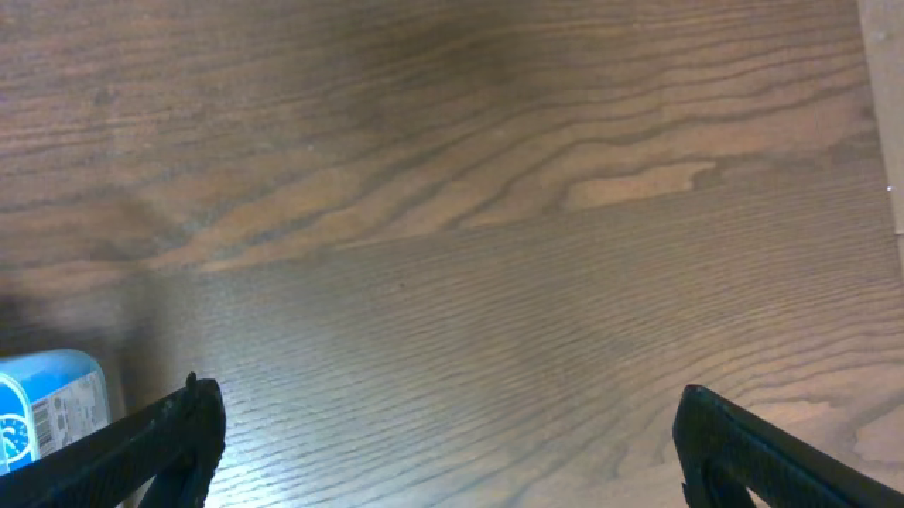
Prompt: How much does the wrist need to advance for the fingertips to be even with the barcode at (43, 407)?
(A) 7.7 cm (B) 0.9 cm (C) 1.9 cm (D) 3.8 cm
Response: (A) 7.7 cm

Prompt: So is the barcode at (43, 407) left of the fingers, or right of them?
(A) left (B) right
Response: (A) left

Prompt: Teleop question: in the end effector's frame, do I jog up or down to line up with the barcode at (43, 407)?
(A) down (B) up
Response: (A) down

